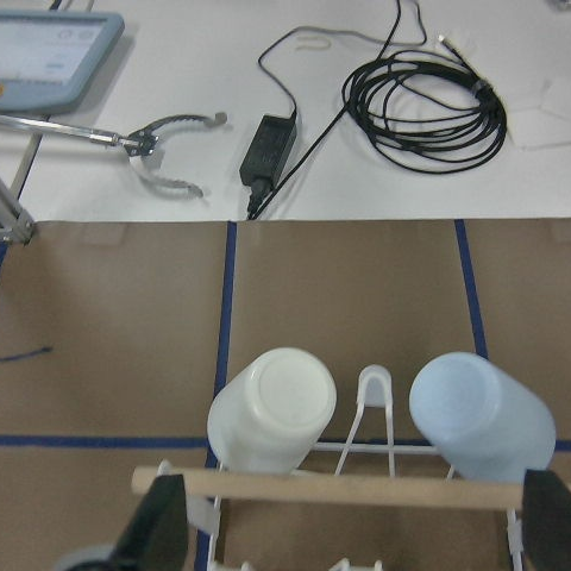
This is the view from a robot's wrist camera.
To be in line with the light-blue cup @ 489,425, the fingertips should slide 9.3 cm right.
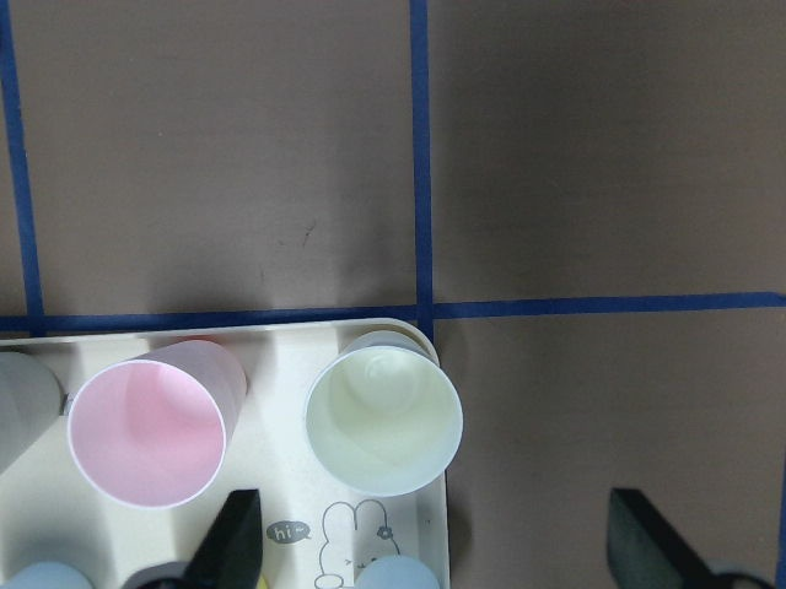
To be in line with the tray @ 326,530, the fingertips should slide 6.0 cm left.
